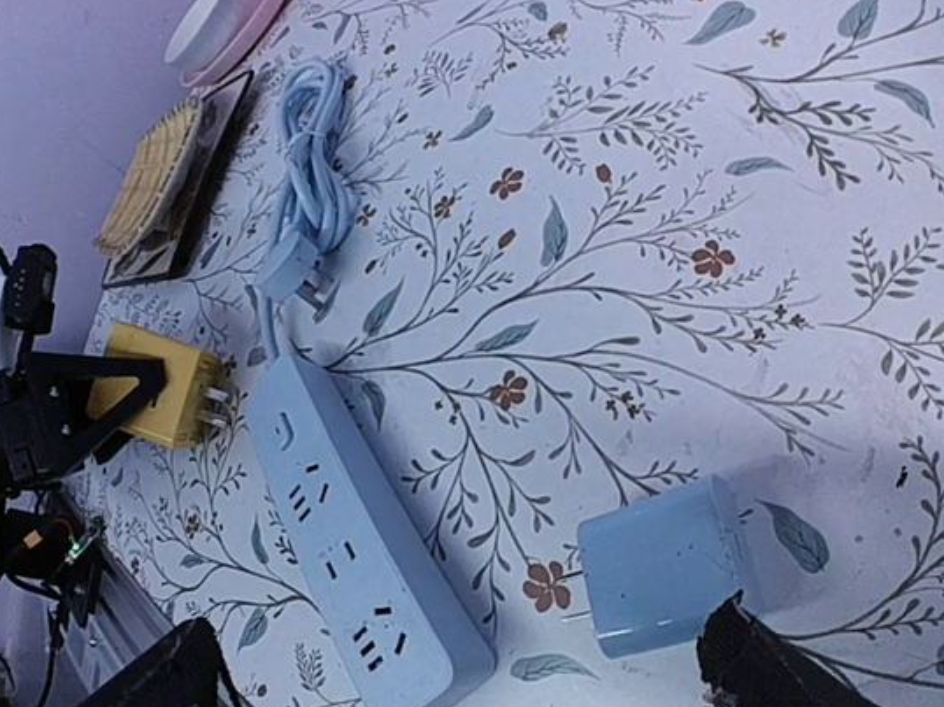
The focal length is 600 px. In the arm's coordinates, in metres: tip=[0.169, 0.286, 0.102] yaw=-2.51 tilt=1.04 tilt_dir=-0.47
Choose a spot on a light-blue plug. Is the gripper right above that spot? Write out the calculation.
Light-blue plug: pixel (662, 565)
Where the gripper would land: (621, 630)
Gap right in the image ~ 0.013 m
Gap up in the image ~ 0.016 m
Image right, in the arm's axes = (cos(yaw), sin(yaw)) = (cos(-2.51), sin(-2.51)) = (-0.807, -0.590)
Image up, in the arm's axes = (-sin(yaw), cos(yaw)) = (0.590, -0.807)
Move = gap right * image right + gap up * image up = 0.013 * (-0.807, -0.590) + 0.016 * (0.590, -0.807) = (-0.001, -0.021) m
New position = tip + move = (0.169, 0.286) + (-0.001, -0.021) = (0.168, 0.265) m
Distance to move = sqrt((-0.001)**2 + (-0.021)**2) = 0.021 m
Lined up (within 0.02 m)? 0.021 >= 0.02, so no
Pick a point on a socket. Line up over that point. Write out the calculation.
Socket: pixel (358, 537)
Where the gripper would land: (621, 630)
Gap right in the image ~ -0.097 m
Gap up in the image ~ 0.035 m
Image right, in the arm's axes = (cos(yaw), sin(yaw)) = (cos(-2.51), sin(-2.51)) = (-0.807, -0.590)
Image up, in the arm's axes = (-sin(yaw), cos(yaw)) = (0.590, -0.807)
Move = gap right * image right + gap up * image up = -0.097 * (-0.807, -0.590) + 0.035 * (0.590, -0.807) = (0.099, 0.029) m
New position = tip + move = (0.169, 0.286) + (0.099, 0.029) = (0.268, 0.315) m
Distance to move = sqrt(0.099**2 + 0.029**2) = 0.103 m
Already lined up (within 0.02 m)? 0.103 >= 0.02, so no
